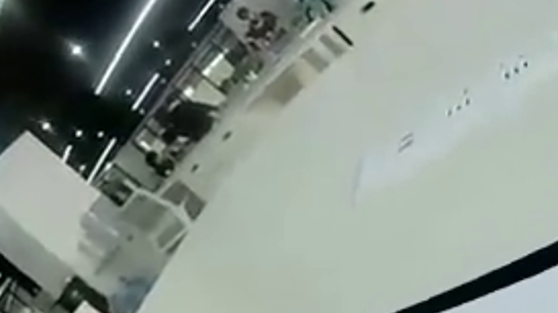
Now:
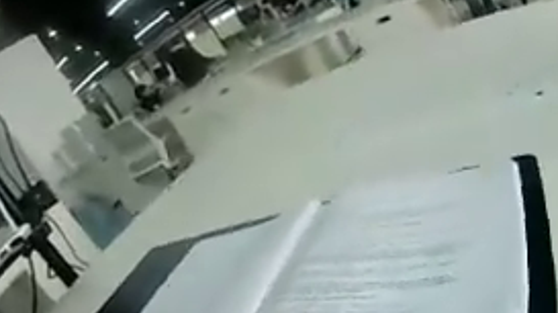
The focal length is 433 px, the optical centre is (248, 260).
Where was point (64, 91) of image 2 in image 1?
[75, 180]
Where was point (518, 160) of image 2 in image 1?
out of view
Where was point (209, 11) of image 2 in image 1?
[198, 62]
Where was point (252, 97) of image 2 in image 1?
[250, 133]
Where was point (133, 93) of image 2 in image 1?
[146, 163]
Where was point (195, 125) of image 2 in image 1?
[206, 181]
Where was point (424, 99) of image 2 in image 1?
[483, 40]
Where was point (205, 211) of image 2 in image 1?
out of view
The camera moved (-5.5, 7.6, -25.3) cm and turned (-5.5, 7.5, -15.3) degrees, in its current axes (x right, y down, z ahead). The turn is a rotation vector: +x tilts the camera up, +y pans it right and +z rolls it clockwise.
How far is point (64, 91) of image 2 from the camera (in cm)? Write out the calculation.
In image 1: (75, 180)
Lens distortion: too large to triangulate
Depth ≈ 433.3 cm
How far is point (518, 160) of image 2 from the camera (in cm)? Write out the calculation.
In image 1: out of view, so can't triangulate
Depth ≈ 29.2 cm
